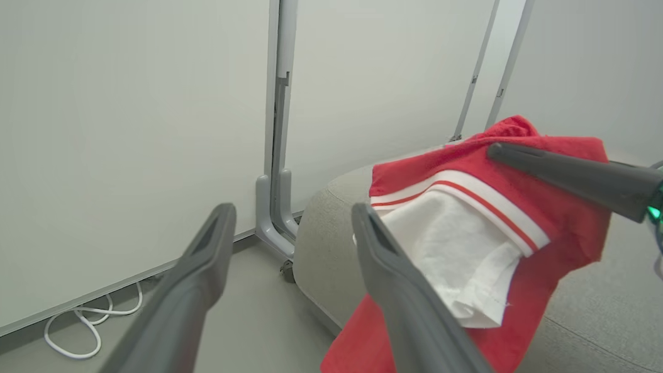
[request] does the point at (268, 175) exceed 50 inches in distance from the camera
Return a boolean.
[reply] false
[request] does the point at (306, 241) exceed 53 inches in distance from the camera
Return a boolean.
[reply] false
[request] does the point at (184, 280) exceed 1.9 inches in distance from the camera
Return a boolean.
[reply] true
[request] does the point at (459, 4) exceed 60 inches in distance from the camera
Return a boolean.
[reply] false
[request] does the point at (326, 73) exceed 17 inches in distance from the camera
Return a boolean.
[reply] true
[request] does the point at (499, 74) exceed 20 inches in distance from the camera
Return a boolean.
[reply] true
